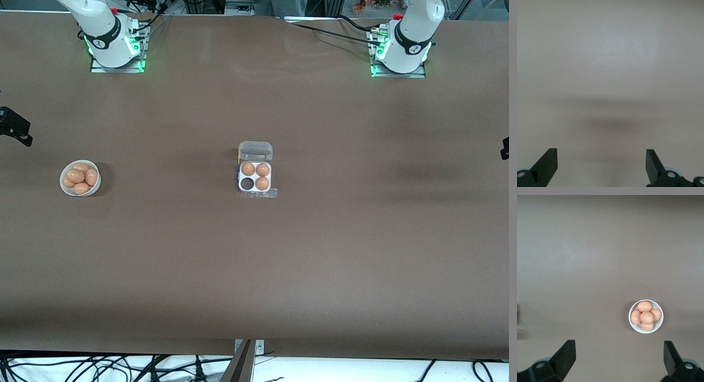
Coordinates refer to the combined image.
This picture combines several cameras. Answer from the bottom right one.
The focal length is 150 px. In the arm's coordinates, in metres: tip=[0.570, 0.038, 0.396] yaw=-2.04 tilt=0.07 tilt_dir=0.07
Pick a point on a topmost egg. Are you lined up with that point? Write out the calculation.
Topmost egg: at (646, 317)
Spot straight below the gripper: (630, 298)
Gap right in the image ~ 0.053 m
Gap up in the image ~ -0.051 m
Image right, in the arm's axes = (cos(yaw), sin(yaw)) = (cos(-2.04), sin(-2.04)) = (-0.452, -0.892)
Image up, in the arm's axes = (-sin(yaw), cos(yaw)) = (0.892, -0.452)
Move = gap right * image right + gap up * image up = 0.053 * (-0.452, -0.892) + (-0.051) * (0.892, -0.452) = (-0.069, -0.024) m
Target = tip + move = (0.570, 0.038) + (-0.069, -0.024) = (0.501, 0.014) m
Length of the move = sqrt((-0.069)**2 + (-0.024)**2) = 0.073 m
Lined up (within 0.02 m)? 0.073 >= 0.02, so no
